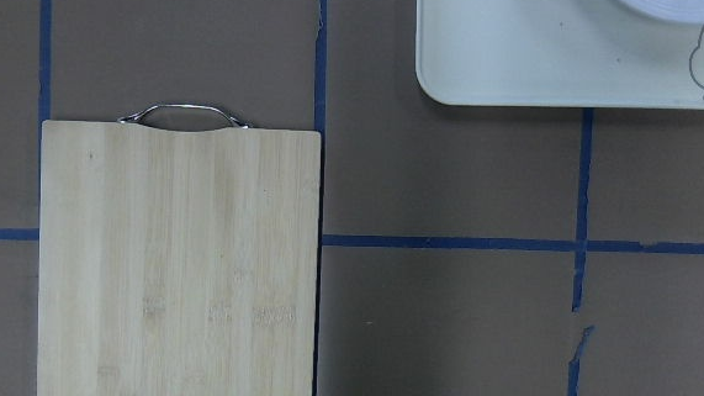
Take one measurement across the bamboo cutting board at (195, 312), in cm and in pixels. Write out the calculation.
Real span ≈ 24.1 cm
Edges: (40, 309), (314, 316)
Span in pixels = sqrt((314 - 40)^2 + (316 - 309)^2) = 274 px
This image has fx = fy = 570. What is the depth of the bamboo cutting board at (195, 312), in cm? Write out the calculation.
Distance = focal length * real span / span in pixels = 570 * 24.1 / 274 = 50.1 cm
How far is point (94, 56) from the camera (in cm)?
50.3
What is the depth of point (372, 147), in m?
0.512
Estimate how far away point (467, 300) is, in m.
0.518
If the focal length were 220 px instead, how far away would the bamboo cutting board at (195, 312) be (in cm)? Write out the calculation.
Distance = focal length * real span / span in pixels = 220 * 24.1 / 274 = 19.4 cm
